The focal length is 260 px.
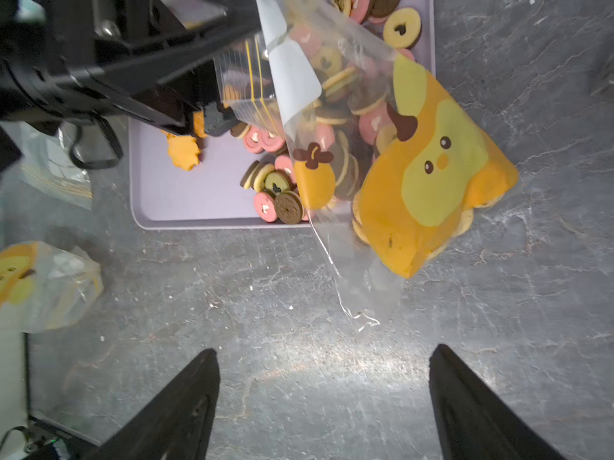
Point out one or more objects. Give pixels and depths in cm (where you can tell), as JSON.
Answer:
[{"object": "tray", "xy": [181, 198], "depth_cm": 33.9}, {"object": "bag", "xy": [428, 188]}]

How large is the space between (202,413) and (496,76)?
0.27 m

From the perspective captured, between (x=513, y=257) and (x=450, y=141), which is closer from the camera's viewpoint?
(x=450, y=141)

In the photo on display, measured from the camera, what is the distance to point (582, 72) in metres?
0.17

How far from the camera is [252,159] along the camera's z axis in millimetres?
289

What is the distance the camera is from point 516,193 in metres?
0.19

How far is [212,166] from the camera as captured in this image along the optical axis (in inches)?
12.40

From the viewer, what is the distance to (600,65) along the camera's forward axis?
16.5 centimetres

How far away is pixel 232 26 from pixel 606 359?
31.1 centimetres

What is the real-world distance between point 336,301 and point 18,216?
2.206 feet

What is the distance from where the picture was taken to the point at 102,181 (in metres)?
0.42

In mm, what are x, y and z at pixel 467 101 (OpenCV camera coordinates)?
(132, -97, 200)

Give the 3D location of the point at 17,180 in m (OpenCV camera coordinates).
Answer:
(-0.578, -0.092, 0.544)

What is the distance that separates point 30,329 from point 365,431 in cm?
40.9

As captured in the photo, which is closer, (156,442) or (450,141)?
(156,442)

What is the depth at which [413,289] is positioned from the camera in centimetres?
22.3

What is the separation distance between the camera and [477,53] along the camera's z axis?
0.645 feet

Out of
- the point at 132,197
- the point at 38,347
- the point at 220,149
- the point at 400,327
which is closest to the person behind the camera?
the point at 400,327
